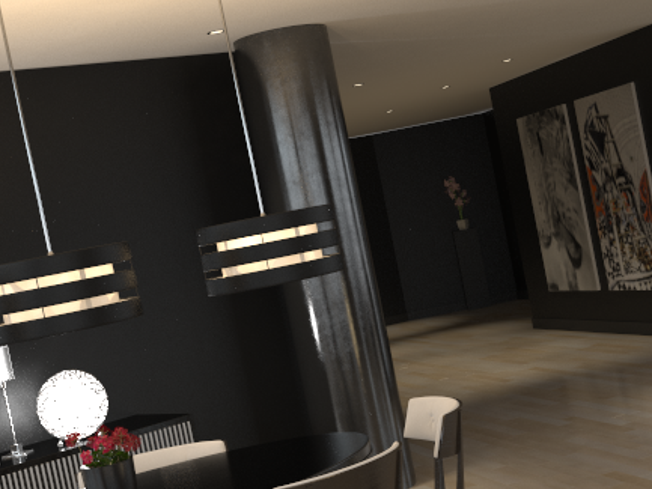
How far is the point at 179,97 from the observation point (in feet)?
25.7

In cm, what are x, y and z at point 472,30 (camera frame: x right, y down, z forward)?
(103, -150, 934)

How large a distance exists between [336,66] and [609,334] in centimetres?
456

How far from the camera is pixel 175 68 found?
785 centimetres

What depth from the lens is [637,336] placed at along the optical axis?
486 inches

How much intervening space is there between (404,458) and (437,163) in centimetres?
1167

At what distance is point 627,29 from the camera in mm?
11268

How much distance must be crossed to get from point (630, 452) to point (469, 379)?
4.31 meters

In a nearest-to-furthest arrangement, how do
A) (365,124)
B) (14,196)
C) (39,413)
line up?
(39,413) < (14,196) < (365,124)

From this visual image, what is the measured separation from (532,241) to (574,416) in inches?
222

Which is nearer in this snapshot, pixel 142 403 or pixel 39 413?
pixel 39 413

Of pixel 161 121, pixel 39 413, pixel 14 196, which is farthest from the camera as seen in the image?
pixel 161 121

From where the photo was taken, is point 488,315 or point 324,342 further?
point 488,315

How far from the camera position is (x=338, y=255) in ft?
16.7

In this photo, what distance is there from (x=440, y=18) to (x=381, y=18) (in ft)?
2.06

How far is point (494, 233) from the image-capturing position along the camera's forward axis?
19.0m

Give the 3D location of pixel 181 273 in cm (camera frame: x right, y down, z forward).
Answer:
(-83, 17, 773)

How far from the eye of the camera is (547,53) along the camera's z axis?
12045 mm

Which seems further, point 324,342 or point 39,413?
point 324,342

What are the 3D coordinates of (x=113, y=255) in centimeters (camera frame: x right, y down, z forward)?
(-71, 4, 450)

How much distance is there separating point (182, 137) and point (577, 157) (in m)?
6.12

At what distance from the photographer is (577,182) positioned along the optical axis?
13.0m

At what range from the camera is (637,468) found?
699cm
